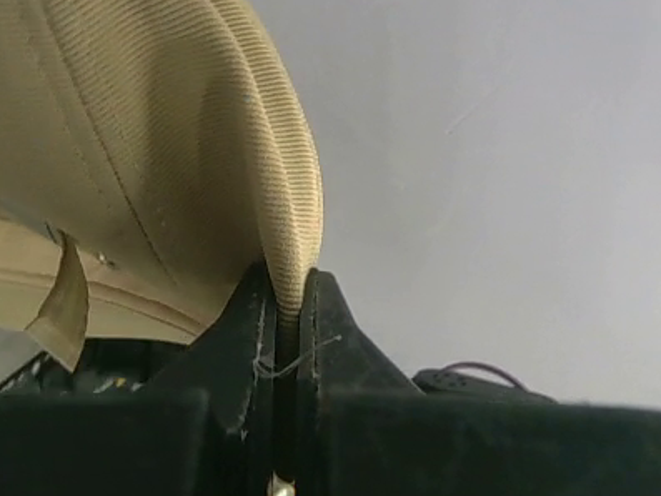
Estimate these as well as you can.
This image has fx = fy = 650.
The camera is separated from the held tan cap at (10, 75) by one hundred eighteen millimetres.
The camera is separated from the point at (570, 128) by seven hundred twenty-eight millimetres.
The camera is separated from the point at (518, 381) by nine hundred fourteen millimetres.
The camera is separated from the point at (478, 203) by eight hundred eight millimetres.
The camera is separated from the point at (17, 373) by six hundred eleven millimetres.
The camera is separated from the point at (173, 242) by one hundred thirty-seven millimetres.
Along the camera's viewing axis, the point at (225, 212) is one hundred thirty-four millimetres out.
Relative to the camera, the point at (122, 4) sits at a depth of one hundred fifteen millimetres.
